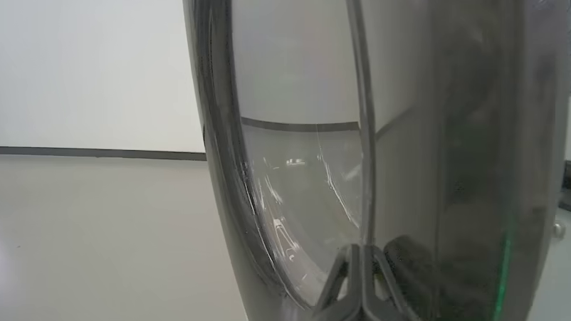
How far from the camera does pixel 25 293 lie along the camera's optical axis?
2.709ft

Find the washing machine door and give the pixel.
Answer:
(478,156)

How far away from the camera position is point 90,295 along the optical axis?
2.607 feet

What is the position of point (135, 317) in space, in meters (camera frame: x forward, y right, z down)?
(0.712, -0.293, 0.309)

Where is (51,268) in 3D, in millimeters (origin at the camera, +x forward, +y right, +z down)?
(912, -561, 264)

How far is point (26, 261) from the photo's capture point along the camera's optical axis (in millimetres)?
959

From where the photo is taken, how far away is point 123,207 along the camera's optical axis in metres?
1.220

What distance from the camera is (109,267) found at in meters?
0.894

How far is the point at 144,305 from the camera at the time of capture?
0.741 m

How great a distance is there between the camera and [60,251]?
0.988m

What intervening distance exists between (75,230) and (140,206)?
0.615 ft

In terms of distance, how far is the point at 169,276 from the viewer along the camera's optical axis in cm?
83.0
